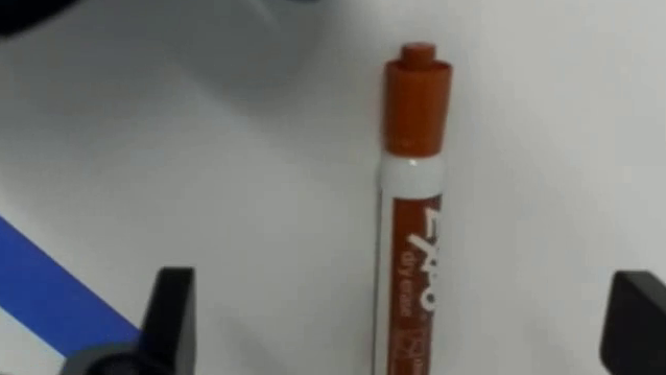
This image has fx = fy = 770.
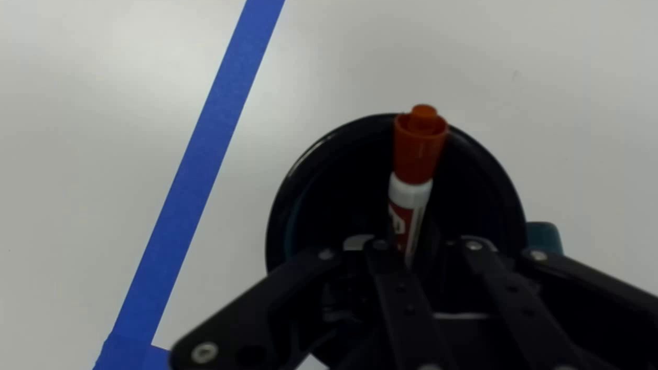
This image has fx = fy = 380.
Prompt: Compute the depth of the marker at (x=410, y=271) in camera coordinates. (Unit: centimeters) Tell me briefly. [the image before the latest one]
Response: Estimated at 21.7 cm.

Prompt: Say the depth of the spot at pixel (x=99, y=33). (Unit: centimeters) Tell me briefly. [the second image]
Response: The depth is 24.6 cm.

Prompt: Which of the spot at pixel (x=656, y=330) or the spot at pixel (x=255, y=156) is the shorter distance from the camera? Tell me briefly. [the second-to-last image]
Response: the spot at pixel (x=656, y=330)

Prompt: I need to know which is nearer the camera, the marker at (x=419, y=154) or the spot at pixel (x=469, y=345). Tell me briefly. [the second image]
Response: The spot at pixel (x=469, y=345) is closer.

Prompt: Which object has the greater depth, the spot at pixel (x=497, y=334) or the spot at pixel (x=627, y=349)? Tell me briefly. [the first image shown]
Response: Looks like the spot at pixel (x=497, y=334).

